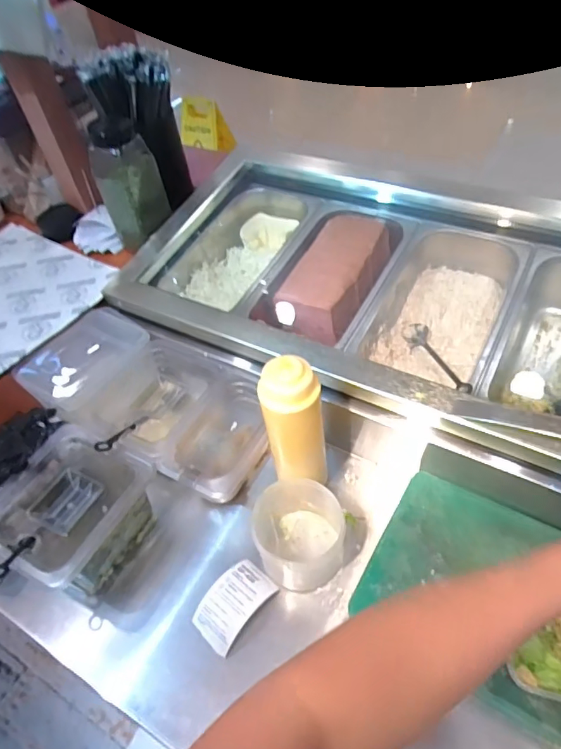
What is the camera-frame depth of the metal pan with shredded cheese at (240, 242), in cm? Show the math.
Edges: (288, 193), (192, 300)
Actual span across the line of sight ≈ 24.9 cm
Span in the image = sqrt((288 - 192)^2 + (300 - 193)^2) = 144 px
Focal length ≈ 490 px
Depth = focal length * actual span / span in the image = 490 * 24.9 / 144 = 84.7 cm
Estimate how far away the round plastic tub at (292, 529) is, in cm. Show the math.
Edges: (298, 479), (298, 592)
Actual span across the line of sight ≈ 13.6 cm
Span in the image = 592 - 479 = 113 px
Depth = focal length * actual span / span in the image = 490 * 13.6 / 113 = 59.0 cm
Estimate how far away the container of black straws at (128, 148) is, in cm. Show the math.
Edges: (106, 47), (145, 241)
Actual span across the line of sight ≈ 33.5 cm
Span in the image = sqrt((145 - 106)^2 + (241 - 47)^2) = 198 px
Depth = focal length * actual span / span in the image = 490 * 33.5 / 198 = 82.9 cm
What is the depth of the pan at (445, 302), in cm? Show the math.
Edges: (464, 233), (416, 376)
Actual span across the line of sight ≈ 22.1 cm
Span in the image = sqrt((464 - 416)^2 + (376 - 233)^2) = 151 px
Depth = focal length * actual span / span in the image = 490 * 22.1 / 151 = 71.7 cm
